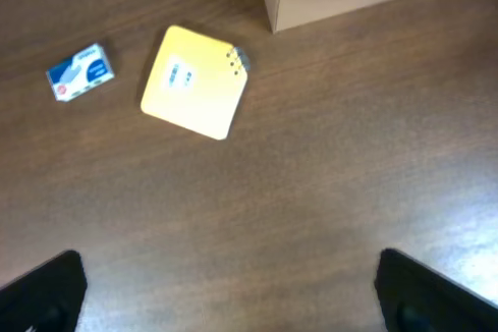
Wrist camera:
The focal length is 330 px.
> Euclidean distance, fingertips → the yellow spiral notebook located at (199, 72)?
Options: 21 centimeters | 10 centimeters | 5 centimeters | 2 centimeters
21 centimeters
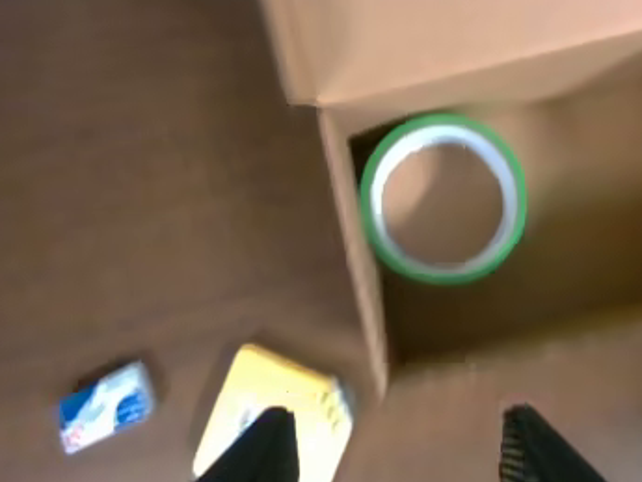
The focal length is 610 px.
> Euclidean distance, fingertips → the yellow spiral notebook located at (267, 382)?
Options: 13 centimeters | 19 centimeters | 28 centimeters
28 centimeters
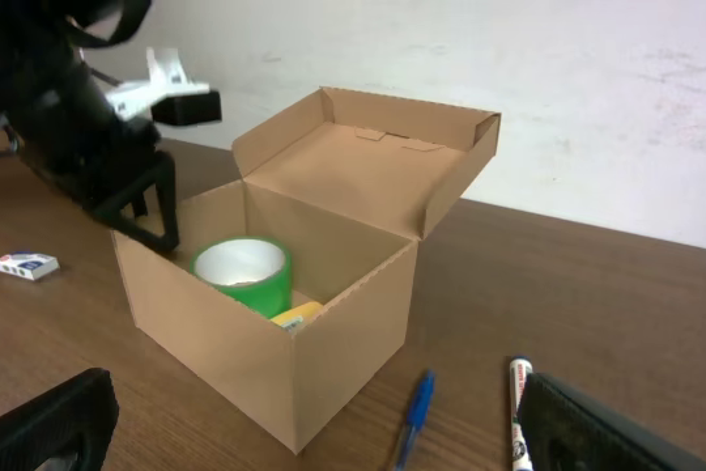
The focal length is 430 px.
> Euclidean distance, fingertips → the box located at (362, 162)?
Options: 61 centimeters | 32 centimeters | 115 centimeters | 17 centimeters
32 centimeters
